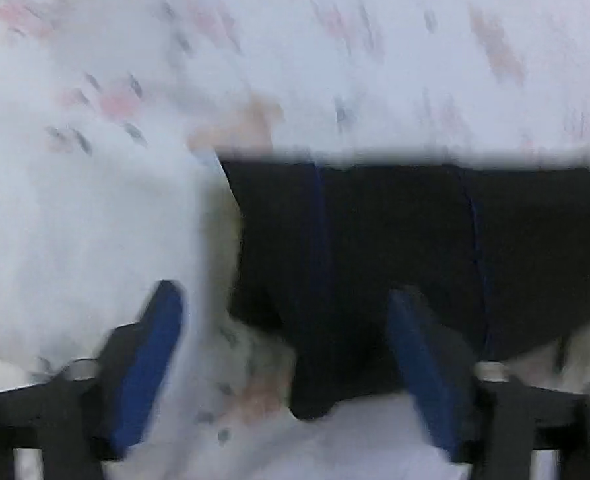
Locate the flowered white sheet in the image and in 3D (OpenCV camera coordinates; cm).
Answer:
[125,41], at (-8.3, -9.5, 16.8)

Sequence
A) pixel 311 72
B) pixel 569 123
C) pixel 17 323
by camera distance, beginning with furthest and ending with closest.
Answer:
pixel 569 123 > pixel 311 72 > pixel 17 323

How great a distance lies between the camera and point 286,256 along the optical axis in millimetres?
152

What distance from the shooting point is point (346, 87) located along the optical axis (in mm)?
209

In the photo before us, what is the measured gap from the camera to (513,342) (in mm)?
164

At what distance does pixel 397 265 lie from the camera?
0.161m

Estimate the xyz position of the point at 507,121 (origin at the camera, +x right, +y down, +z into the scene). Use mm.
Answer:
(151, -79, 249)

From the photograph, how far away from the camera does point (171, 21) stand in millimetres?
181

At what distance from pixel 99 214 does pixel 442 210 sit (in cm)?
14.6

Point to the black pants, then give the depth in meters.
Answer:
(435, 246), 0.168 meters

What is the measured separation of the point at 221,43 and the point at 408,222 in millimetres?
130

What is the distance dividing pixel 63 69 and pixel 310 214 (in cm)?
13.0

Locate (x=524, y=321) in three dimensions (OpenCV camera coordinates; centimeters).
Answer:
(10.9, 4.1, 16.8)

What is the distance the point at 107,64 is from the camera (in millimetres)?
161

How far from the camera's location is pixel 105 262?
0.140 m

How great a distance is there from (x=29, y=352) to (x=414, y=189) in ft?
0.562

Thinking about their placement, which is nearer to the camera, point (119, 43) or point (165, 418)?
point (165, 418)

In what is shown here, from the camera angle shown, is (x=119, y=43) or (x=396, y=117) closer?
(x=119, y=43)

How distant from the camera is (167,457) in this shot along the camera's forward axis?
0.132 meters
